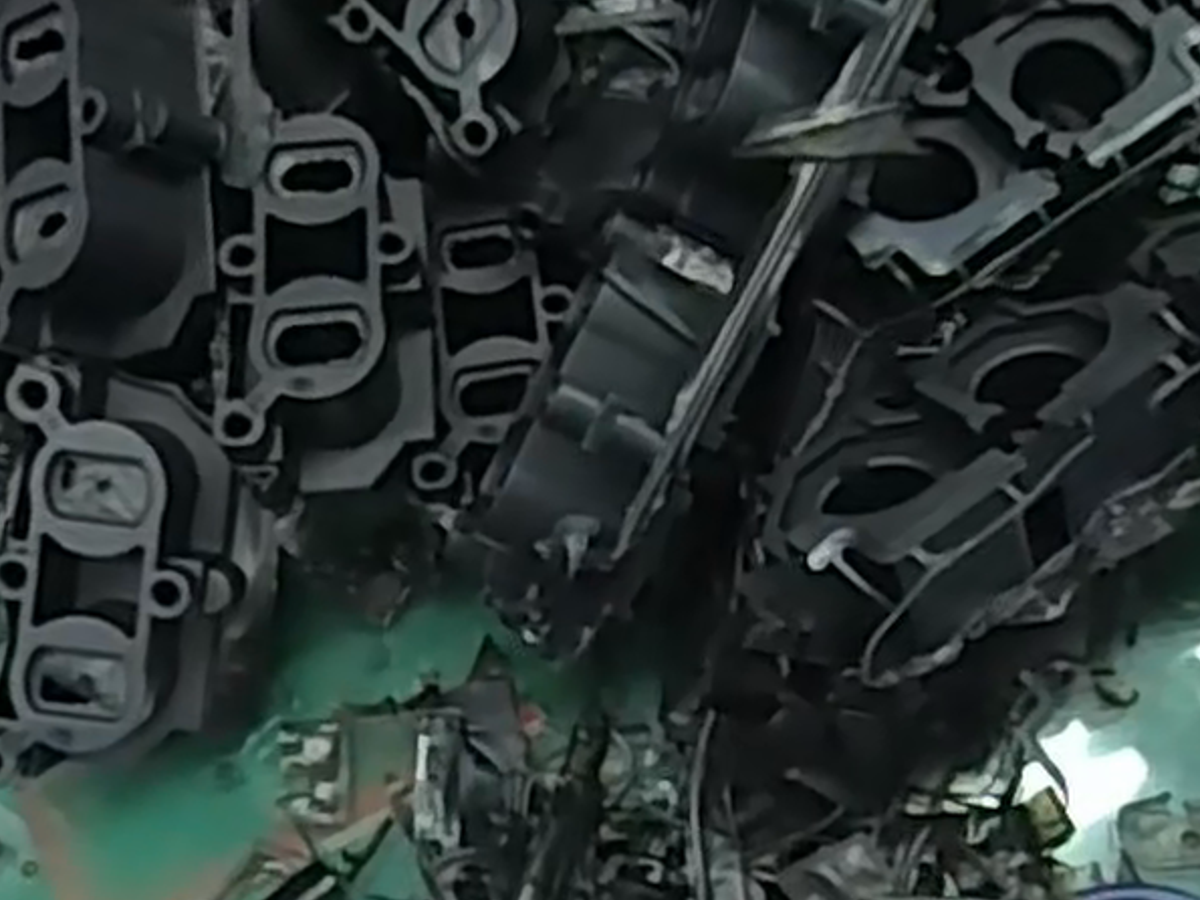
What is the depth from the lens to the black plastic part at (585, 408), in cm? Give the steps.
Edges: (664, 232), (525, 642)
Actual size across the line of sight ≈ 10.3 cm
Size in pixels = √((664 − 525)² + (642 − 232)²) = 433 px
Focal length ≈ 1500 px
Depth = focal length × actual size ÷ size in pixels = 1500 × 10.3 ÷ 433 = 35.7 cm
